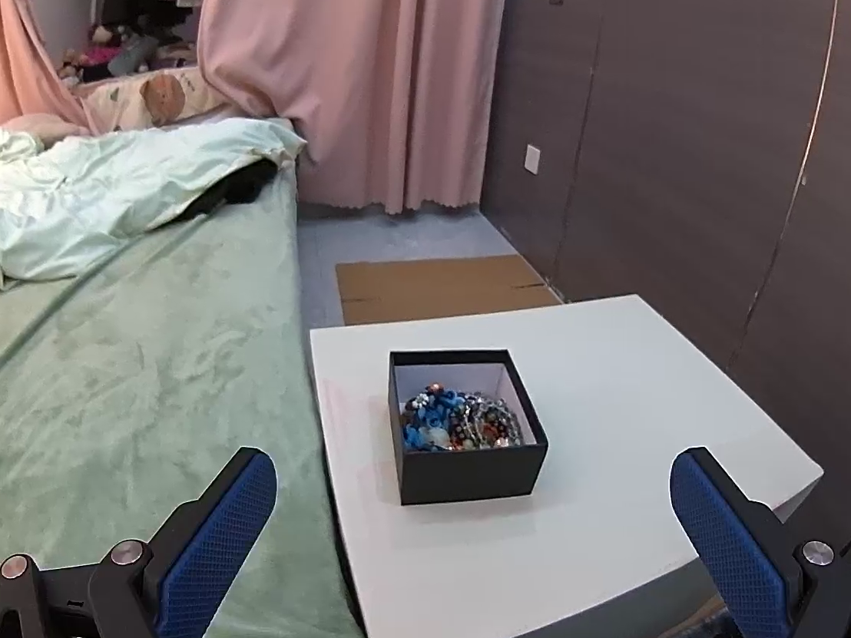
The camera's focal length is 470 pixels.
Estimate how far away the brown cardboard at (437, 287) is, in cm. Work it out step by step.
True size ≈ 68.7 cm
Edge pixels: (340, 295), (541, 279)
Size in the image = √((541 - 340)² + (295 - 279)²) = 202 px
Distance from the camera = focal length · true size / size in the image = 470 · 68.7 / 202 = 159.8 cm
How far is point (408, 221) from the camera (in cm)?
199.2
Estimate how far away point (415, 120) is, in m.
1.724
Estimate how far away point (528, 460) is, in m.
0.331
